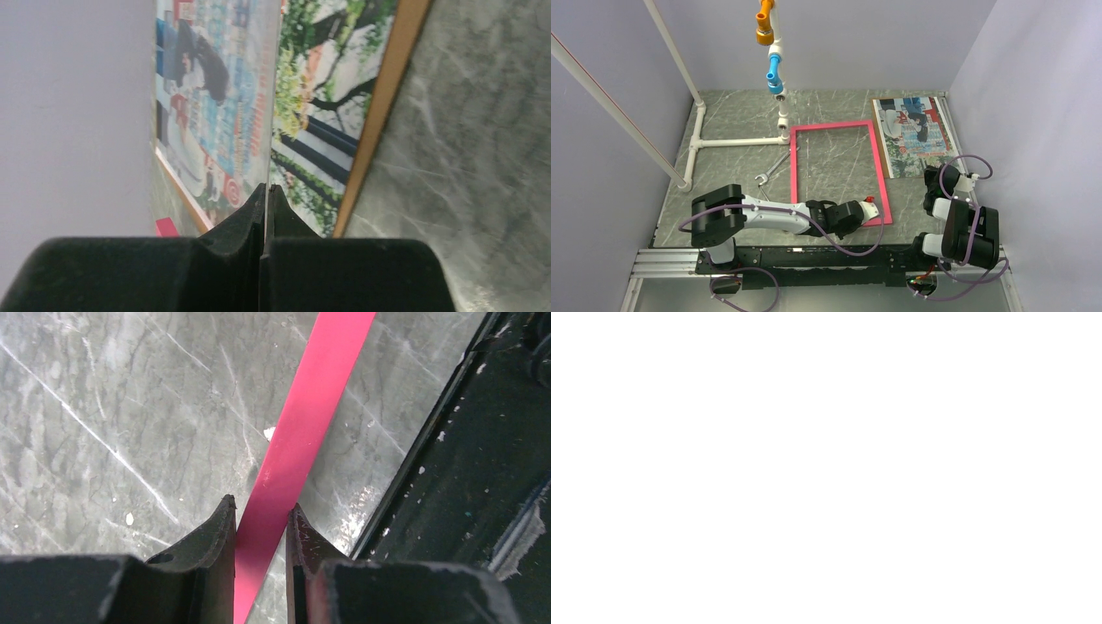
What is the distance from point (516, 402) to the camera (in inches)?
5.91

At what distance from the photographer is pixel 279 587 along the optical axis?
0.19m

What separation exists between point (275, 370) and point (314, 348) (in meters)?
0.05

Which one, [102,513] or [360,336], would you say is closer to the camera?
[360,336]

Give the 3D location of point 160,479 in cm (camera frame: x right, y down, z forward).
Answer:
(-7.0, 0.7, 18.1)

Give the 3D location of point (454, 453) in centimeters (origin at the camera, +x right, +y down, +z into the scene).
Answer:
(9.7, -0.8, 15.8)

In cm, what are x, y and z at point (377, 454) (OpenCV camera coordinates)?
(5.7, -0.7, 16.4)

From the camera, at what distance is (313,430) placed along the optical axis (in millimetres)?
124

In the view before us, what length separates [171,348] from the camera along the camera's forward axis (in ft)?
0.54

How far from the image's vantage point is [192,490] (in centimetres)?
18.0

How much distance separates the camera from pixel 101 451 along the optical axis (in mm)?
181

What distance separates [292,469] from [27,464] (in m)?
0.18

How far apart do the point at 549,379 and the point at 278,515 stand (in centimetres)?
15.2

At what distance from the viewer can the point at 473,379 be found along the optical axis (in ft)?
0.50

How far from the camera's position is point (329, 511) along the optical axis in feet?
0.57

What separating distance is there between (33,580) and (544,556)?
21.9 centimetres

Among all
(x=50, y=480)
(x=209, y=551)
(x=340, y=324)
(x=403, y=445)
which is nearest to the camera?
(x=209, y=551)

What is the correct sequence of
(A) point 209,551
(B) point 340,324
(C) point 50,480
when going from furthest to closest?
1. (C) point 50,480
2. (B) point 340,324
3. (A) point 209,551

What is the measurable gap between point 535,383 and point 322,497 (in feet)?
0.41

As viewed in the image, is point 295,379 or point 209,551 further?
point 295,379

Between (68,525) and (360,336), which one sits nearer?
(360,336)

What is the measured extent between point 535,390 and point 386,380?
0.07 metres

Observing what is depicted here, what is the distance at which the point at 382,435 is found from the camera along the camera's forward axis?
162 millimetres
